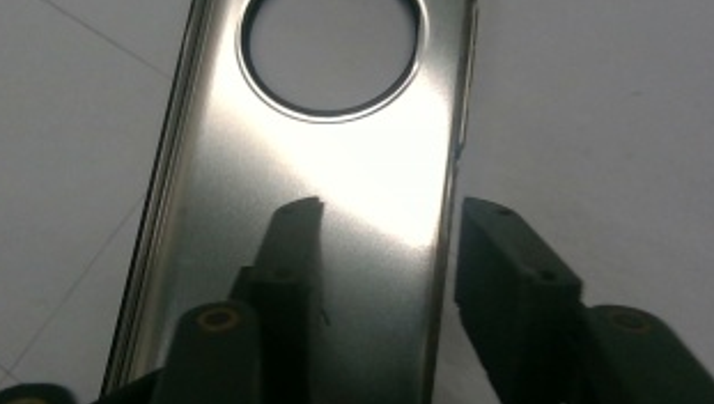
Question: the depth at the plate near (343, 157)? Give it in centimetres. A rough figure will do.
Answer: 14 cm.

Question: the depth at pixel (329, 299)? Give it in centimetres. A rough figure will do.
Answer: 12 cm.

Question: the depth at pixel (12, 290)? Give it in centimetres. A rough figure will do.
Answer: 14 cm.

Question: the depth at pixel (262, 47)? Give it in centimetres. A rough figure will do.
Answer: 15 cm.

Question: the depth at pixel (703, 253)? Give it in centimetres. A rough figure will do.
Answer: 13 cm.

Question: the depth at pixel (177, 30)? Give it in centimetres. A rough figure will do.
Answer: 16 cm.

